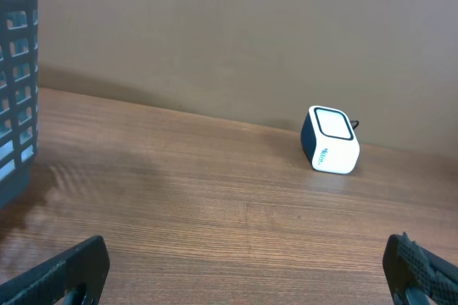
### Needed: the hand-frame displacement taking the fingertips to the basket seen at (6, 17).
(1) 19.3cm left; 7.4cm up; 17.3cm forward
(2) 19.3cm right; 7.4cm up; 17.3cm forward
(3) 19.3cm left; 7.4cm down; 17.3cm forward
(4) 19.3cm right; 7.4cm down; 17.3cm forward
(1) 19.3cm left; 7.4cm up; 17.3cm forward

